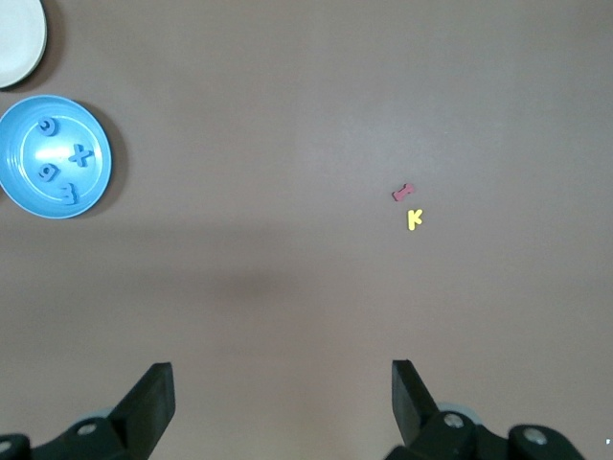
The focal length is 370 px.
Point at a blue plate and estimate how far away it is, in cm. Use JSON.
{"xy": [54, 144], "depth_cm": 60.7}
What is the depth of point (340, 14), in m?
0.571
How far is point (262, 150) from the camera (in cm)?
60.6
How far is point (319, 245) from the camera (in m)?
0.624
